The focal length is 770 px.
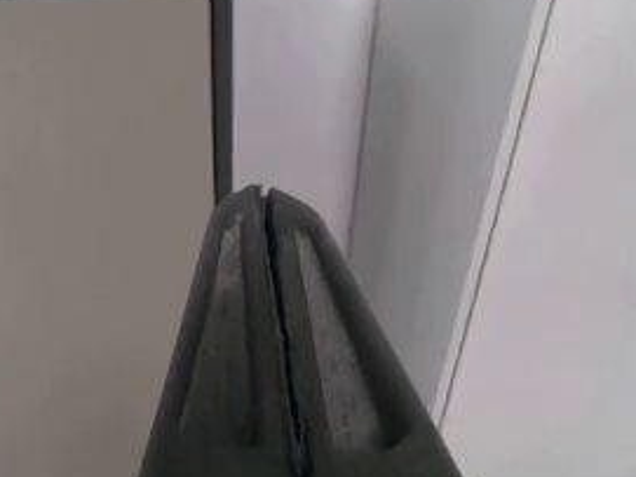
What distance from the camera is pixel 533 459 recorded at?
821 mm

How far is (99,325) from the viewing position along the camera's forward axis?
0.549m

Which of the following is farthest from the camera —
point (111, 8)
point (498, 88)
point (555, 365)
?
point (555, 365)

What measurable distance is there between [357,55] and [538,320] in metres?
0.329

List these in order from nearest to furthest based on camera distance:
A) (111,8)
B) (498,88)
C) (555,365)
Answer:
(111,8), (498,88), (555,365)

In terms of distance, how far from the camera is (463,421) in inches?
29.35

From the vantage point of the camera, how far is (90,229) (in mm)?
493

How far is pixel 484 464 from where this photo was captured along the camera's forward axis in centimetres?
80.6

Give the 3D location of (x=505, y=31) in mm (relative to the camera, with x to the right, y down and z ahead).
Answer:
(120, -135, 524)

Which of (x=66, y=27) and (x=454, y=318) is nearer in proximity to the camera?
(x=66, y=27)

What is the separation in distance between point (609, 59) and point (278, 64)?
368 millimetres

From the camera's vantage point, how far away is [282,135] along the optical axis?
852mm

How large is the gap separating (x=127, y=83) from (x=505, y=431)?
528mm

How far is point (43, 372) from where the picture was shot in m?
0.567

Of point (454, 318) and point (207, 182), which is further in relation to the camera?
point (454, 318)

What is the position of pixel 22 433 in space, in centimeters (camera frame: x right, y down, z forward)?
(-24.9, 16.5, 60.7)

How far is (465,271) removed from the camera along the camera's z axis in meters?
0.622

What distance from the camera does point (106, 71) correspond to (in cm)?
42.8

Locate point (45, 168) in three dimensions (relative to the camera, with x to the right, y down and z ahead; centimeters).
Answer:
(-17.1, -4.4, 45.7)

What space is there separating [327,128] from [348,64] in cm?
7.8

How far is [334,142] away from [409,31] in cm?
20.4

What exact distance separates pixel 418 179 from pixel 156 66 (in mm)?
328

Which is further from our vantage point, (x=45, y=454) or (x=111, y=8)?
(x=45, y=454)
